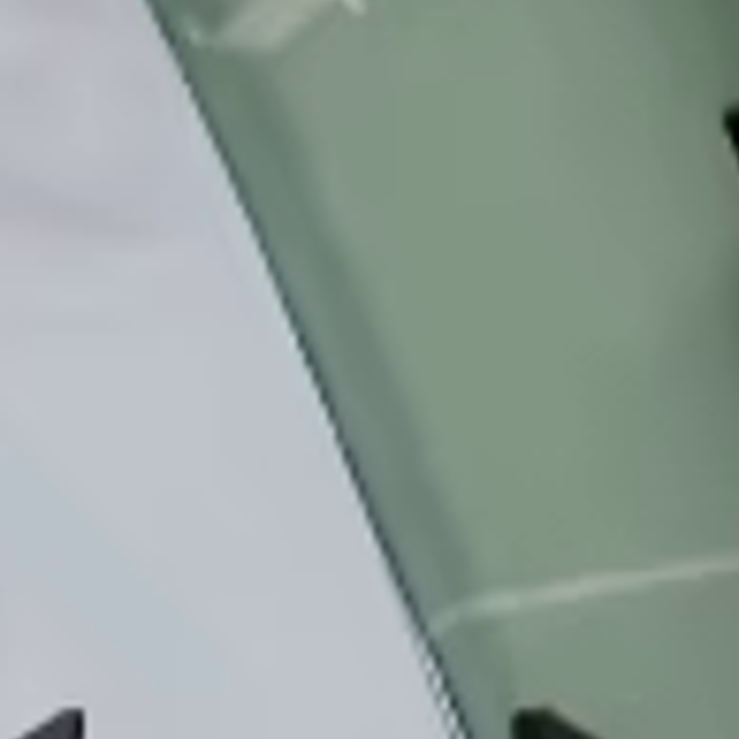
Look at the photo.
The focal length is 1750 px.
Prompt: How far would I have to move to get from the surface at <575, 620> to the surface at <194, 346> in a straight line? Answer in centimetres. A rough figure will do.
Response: 9cm.

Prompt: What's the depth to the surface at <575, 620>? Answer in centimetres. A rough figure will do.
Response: 33cm.

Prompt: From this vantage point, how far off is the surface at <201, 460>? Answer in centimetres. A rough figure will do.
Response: 34cm.

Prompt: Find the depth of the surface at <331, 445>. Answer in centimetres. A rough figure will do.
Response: 33cm.

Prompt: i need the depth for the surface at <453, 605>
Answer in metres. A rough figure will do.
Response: 0.33m.

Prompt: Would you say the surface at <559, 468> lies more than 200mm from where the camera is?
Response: Yes.

